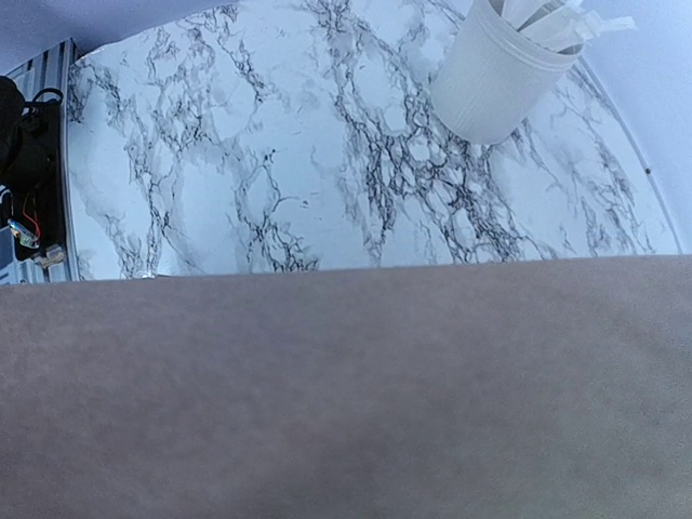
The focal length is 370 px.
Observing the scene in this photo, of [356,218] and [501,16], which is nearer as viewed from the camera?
[501,16]

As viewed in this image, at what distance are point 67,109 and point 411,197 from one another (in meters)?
0.419

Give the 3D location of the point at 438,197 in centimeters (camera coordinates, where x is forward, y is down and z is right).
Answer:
(35.4, -5.8, 9.9)

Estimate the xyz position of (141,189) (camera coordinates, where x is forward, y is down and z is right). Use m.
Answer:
(0.332, -0.066, -0.195)

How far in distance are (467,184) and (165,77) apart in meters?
0.356

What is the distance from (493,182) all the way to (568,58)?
0.517ft

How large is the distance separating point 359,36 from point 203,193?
0.264 meters

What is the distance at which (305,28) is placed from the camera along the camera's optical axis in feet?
1.295

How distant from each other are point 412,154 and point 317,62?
0.153 meters

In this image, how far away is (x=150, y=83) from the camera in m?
0.363

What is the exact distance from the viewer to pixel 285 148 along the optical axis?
0.353m

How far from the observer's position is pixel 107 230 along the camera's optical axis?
320 mm

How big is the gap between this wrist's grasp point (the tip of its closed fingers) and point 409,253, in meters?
0.259

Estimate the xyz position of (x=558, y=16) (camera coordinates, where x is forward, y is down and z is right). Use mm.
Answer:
(178, -156, 144)

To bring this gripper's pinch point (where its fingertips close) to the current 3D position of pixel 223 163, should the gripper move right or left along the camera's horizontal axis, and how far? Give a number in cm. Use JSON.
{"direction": "left", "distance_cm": 11.2}

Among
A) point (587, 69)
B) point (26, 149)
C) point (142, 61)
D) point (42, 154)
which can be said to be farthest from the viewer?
point (587, 69)

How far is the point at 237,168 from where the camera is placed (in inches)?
13.58

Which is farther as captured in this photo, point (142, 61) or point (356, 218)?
point (142, 61)

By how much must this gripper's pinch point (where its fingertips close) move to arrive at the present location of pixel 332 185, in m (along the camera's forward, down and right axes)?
(0.254, -0.119, -0.006)

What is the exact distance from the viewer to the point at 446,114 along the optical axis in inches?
14.25

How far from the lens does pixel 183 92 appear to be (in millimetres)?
362

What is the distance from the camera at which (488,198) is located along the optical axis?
14.12 inches

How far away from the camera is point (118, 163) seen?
33.7cm

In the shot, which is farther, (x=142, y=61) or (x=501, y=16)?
(x=142, y=61)

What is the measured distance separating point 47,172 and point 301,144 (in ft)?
0.929

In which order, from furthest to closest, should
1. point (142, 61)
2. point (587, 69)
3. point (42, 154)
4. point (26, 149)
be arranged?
point (587, 69)
point (142, 61)
point (42, 154)
point (26, 149)
